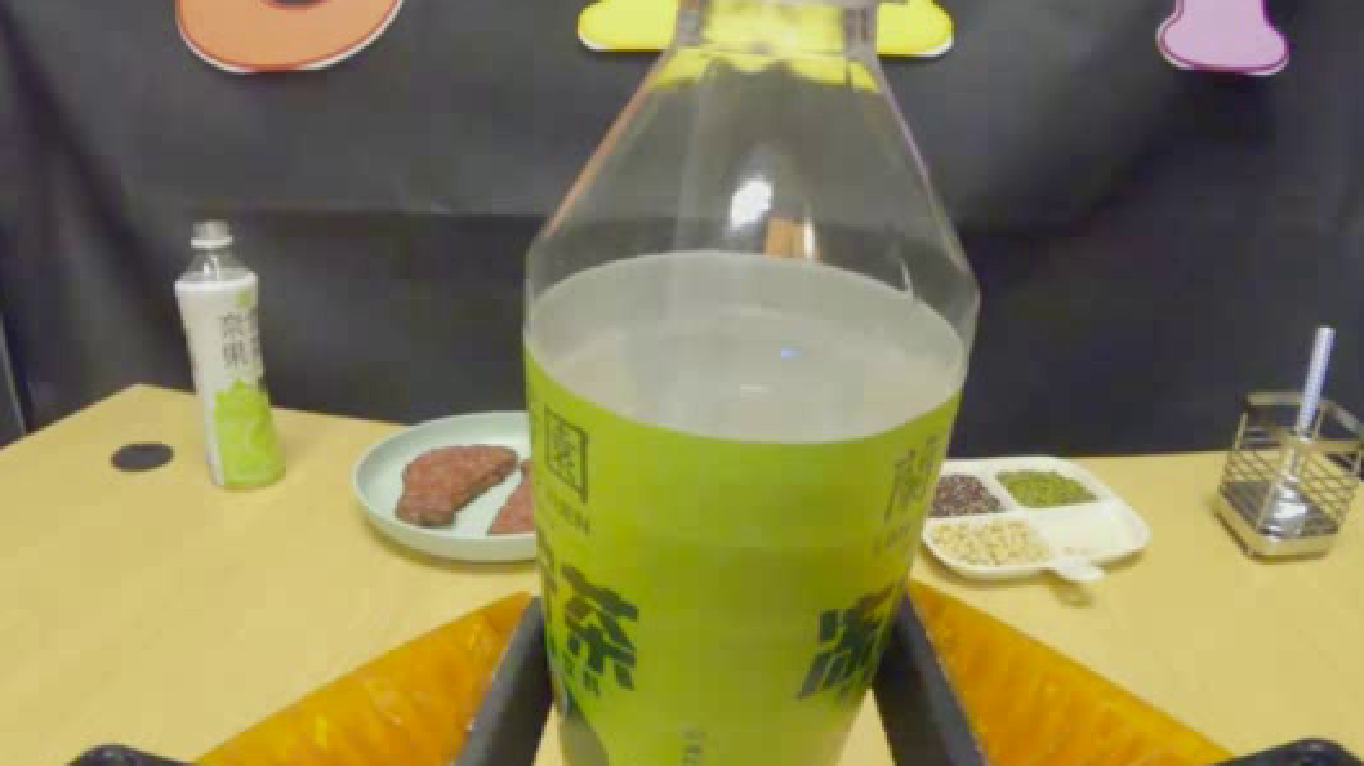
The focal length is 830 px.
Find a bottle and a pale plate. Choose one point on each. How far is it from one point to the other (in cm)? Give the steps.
Bottle: pixel (751, 279), depth ≈ 9.3 cm
Pale plate: pixel (475, 429), depth ≈ 59.9 cm
Offset across the image ≈ 23.1 cm
Depth offset = 59.9 - 9.3 = 50.6 cm
Straight-line distance = √(offset across the image² + depth offset²) = √(23.1² + 50.6²) = 55.6 cm
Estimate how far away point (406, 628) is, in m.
0.38
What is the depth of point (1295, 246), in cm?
72.2
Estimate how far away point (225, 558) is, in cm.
41.3
